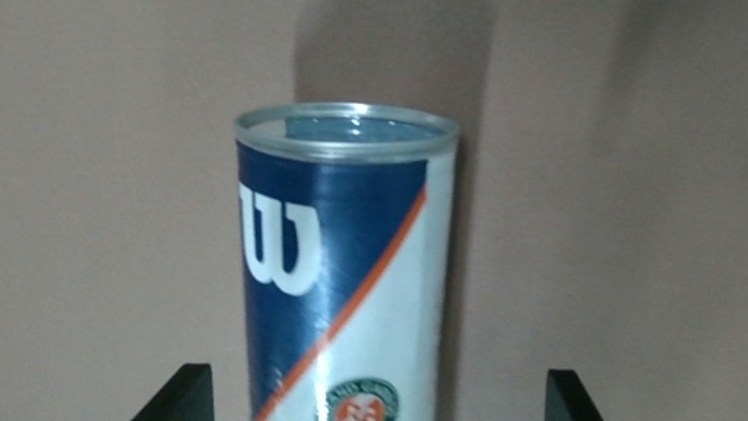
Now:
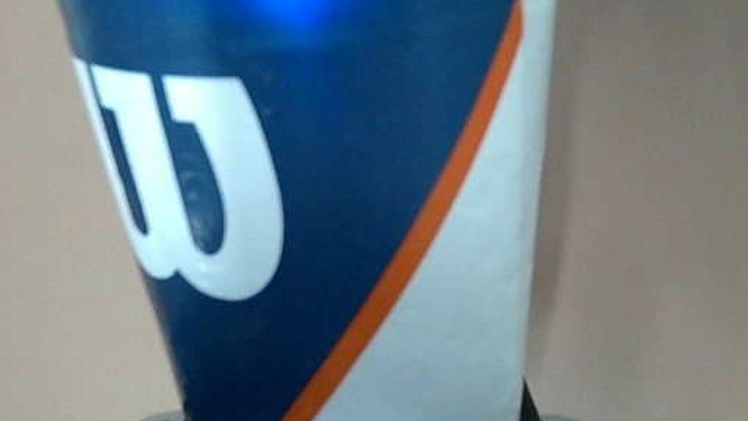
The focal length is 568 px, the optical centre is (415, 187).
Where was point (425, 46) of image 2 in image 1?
moved
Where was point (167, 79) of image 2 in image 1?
moved
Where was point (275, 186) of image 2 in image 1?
moved
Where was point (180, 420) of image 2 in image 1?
on the gripper
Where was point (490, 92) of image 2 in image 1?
moved
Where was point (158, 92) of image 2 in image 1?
moved
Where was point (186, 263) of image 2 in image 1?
moved
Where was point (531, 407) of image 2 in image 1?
on the gripper
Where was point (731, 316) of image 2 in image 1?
out of view
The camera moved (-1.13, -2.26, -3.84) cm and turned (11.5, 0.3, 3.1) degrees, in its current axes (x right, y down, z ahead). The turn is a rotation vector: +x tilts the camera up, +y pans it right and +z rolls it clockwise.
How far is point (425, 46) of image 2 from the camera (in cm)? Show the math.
Same point in image 1: it moved, so can't triangulate
Depth ≈ 6.0 cm
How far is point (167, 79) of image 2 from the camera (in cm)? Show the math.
Same point in image 1: it moved, so can't triangulate
Depth ≈ 6.0 cm
